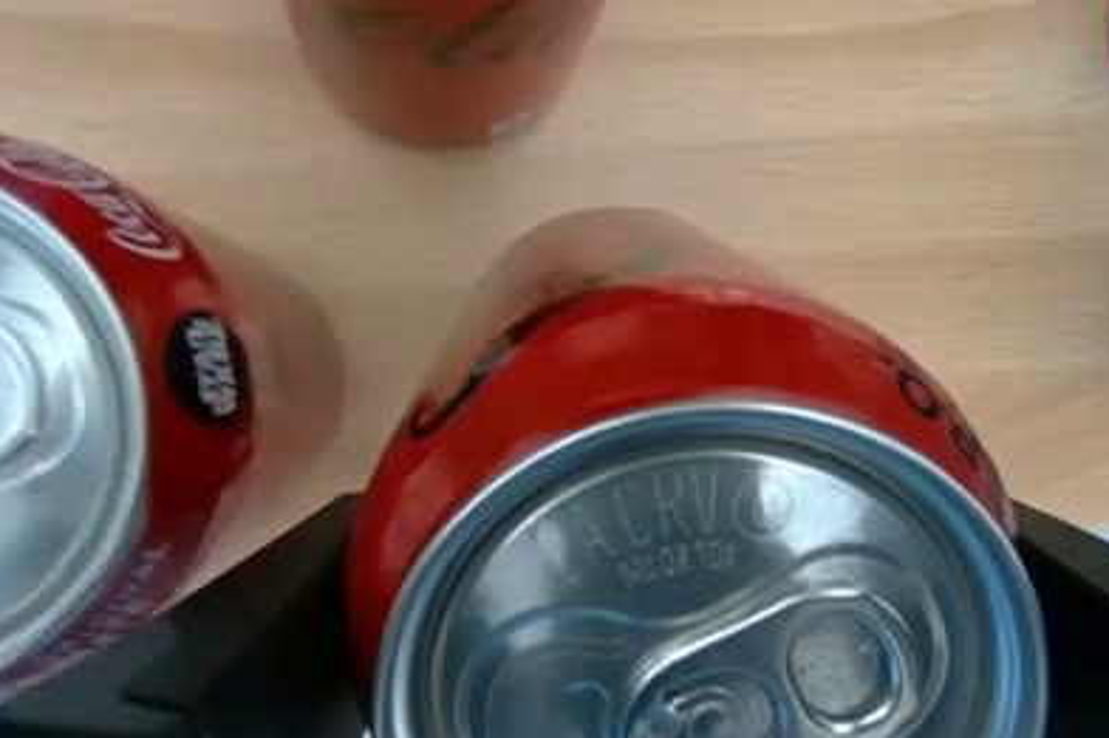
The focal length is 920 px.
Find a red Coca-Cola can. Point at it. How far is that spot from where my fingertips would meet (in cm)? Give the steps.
Where the fingertips would meet: at (670, 548), depth ~ 10.9 cm
Red Coca-Cola can: at (700, 623), depth ~ 7.4 cm
Ahead = object depth - fingertip depth = 7.4 - 10.9 = -3.5 cm
Right of the fingertips ~ -0.1 cm
Down from the fingertips ~ 0.0 cm
Straight-line distance = sqrt(ahead**2 + right**2 + down**2) = sqrt((-3.5)**2 + (-0.1)**2 + 0.0**2) = 3.5 cm
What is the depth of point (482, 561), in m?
0.07
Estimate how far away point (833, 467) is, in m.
0.07
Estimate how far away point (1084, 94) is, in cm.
24.0
